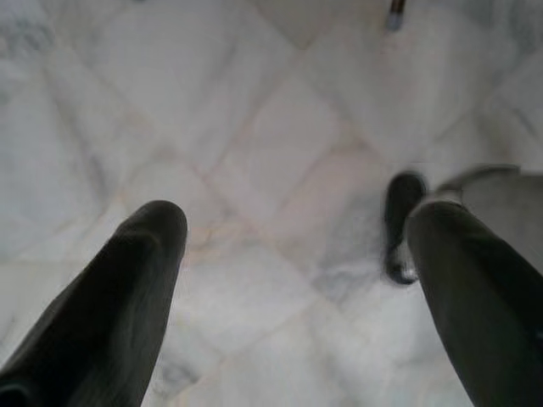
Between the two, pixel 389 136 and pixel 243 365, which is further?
pixel 243 365

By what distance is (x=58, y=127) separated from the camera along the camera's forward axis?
68.2 cm

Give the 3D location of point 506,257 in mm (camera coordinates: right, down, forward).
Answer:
(48, 11, 70)

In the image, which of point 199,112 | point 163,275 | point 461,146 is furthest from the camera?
point 199,112

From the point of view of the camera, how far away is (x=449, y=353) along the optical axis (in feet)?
0.266

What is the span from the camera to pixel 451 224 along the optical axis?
0.085 meters

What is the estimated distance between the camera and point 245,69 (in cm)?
62.4

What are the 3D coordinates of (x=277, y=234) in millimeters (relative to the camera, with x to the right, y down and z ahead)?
(5, 59, 621)

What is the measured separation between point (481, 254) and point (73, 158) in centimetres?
75.8

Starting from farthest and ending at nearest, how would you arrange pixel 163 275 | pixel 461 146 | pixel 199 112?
1. pixel 199 112
2. pixel 461 146
3. pixel 163 275

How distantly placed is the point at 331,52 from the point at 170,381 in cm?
69.6

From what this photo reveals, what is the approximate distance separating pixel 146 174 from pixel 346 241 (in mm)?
394

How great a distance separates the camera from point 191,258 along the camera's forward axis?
2.121 ft

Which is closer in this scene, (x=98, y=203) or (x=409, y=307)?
(x=409, y=307)

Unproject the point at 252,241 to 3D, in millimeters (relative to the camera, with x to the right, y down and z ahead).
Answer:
(-40, 72, 628)

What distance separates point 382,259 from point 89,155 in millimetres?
592

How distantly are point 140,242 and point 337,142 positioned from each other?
0.549 metres

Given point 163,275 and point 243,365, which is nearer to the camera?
point 163,275

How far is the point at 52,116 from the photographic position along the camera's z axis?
0.684m

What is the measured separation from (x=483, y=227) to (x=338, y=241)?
20.93 inches

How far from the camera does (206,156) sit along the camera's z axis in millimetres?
630

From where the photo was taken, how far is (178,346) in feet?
2.175

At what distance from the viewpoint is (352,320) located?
613 mm
